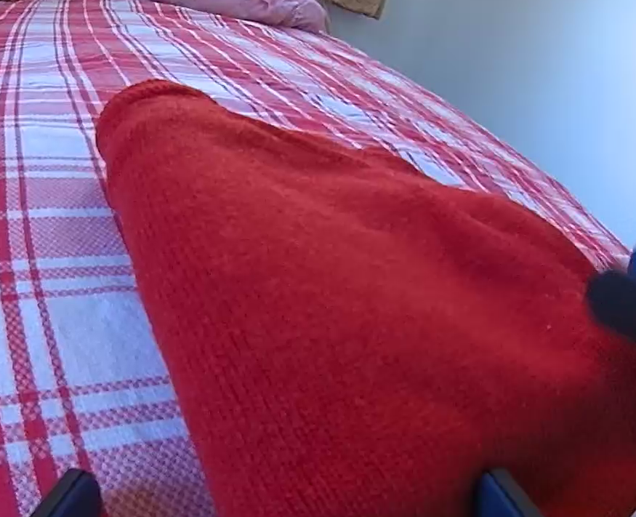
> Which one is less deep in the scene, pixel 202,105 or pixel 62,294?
That's pixel 62,294.
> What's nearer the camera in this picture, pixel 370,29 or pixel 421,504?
Looks like pixel 421,504.
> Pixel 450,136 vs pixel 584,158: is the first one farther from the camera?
No
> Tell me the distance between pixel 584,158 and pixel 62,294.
Estimated: 169.5 cm.
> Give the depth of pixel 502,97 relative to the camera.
The depth is 167.1 cm.
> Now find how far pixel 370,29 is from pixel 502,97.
I get 63.6 cm.
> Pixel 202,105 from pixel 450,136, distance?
My estimate is 49.9 cm.
